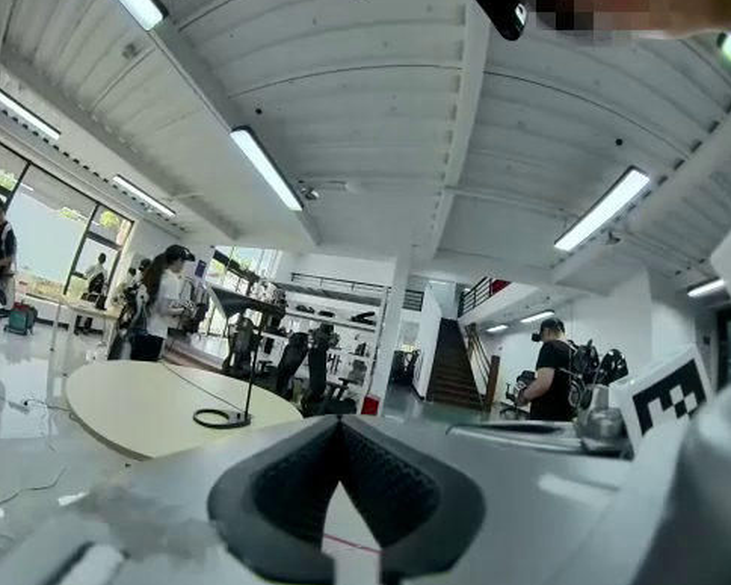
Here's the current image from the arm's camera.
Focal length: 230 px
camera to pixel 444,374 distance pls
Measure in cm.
Roughly 414.9 cm.
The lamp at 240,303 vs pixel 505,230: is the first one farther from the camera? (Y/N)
N.
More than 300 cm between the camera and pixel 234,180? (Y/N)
N.
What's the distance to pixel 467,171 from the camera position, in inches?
Roughly 65.5 in.
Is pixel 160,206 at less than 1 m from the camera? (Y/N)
N.
